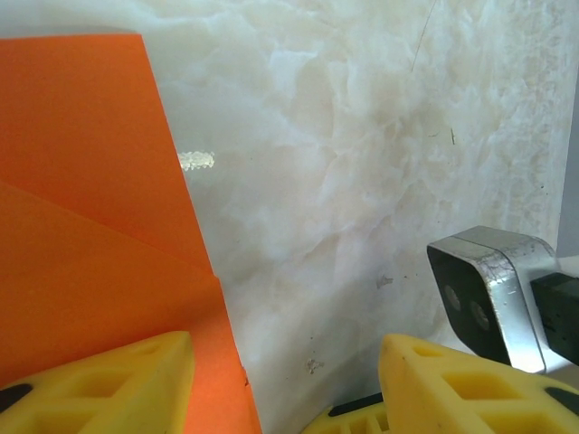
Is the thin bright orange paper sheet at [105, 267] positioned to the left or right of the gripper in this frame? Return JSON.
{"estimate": "left"}

